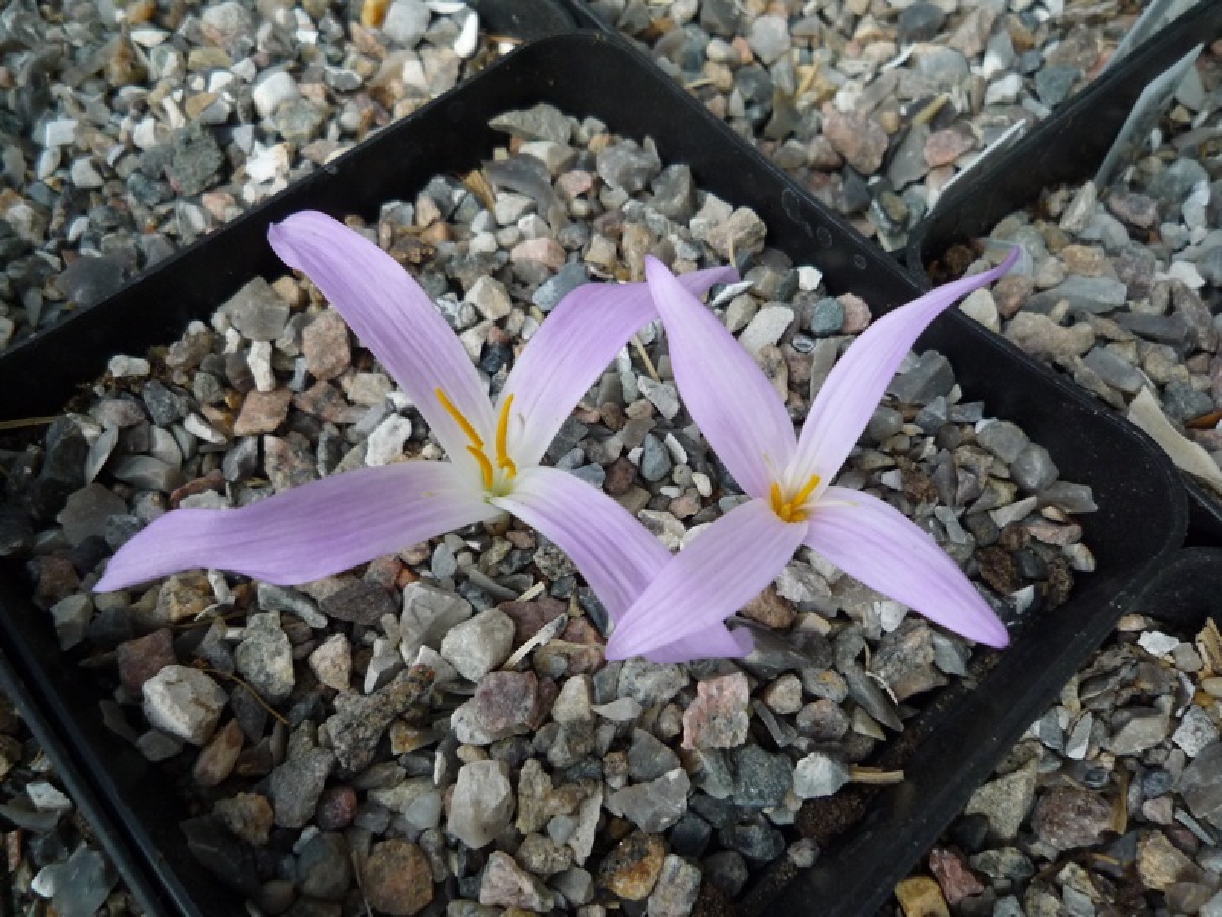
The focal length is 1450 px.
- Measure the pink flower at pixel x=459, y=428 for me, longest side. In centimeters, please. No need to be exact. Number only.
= 9
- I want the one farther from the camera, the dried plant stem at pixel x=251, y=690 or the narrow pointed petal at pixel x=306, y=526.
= dried plant stem
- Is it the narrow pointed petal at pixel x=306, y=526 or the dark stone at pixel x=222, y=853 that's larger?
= narrow pointed petal
